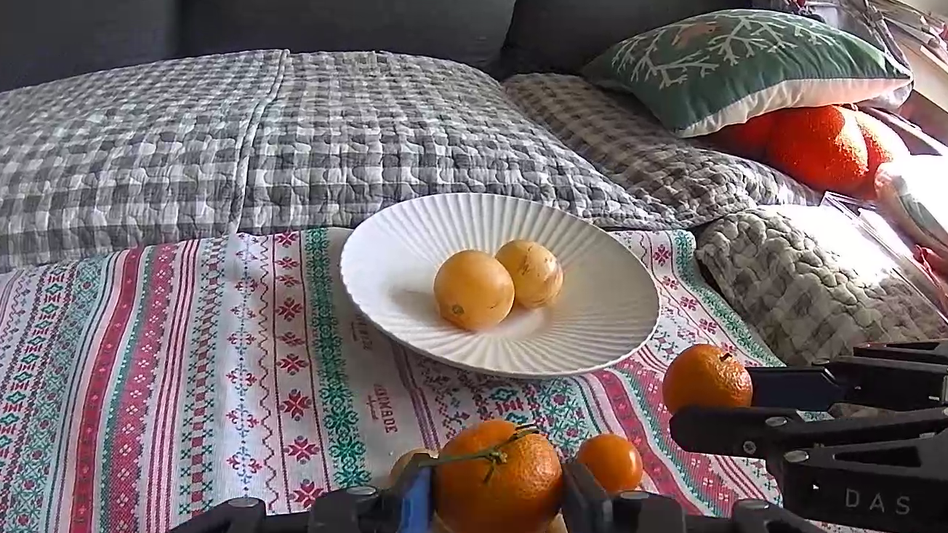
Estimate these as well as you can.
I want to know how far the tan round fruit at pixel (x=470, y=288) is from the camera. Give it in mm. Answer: ~325 mm
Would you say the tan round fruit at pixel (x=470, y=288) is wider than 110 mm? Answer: no
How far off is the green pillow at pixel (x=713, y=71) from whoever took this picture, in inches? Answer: ~20.9 in
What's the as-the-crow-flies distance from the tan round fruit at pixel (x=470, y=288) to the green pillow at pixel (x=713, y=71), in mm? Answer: ~437 mm
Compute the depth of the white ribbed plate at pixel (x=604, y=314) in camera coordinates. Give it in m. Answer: ~0.359 m
